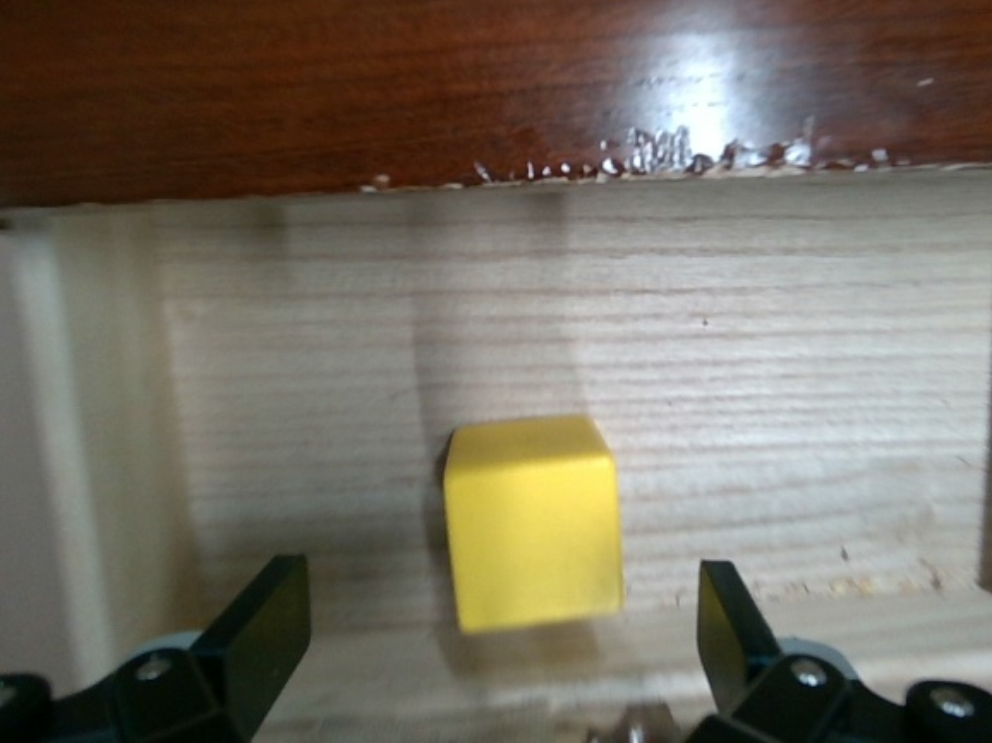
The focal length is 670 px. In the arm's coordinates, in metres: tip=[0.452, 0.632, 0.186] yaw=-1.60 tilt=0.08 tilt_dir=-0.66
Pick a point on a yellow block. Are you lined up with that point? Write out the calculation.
Yellow block: at (527, 484)
Where the gripper would land: (510, 540)
Offset right in the image ≈ 0.006 m
Offset up in the image ≈ 0.016 m
Image right, in the arm's axes = (cos(yaw), sin(yaw)) = (cos(-1.60), sin(-1.60)) = (-0.029, -1.000)
Image up, in the arm's axes = (-sin(yaw), cos(yaw)) = (1.000, -0.029)
Move = offset right · image right + offset up · image up = 0.006 · (-0.029, -1.000) + 0.016 · (1.000, -0.029) = (0.016, -0.006) m
New position = tip + move = (0.452, 0.632) + (0.016, -0.006) = (0.468, 0.626) m
Length of the move = √(0.016² + (-0.006)²) = 0.017 m
Lined up (within 0.02 m)? 0.017 < 0.02, so yes
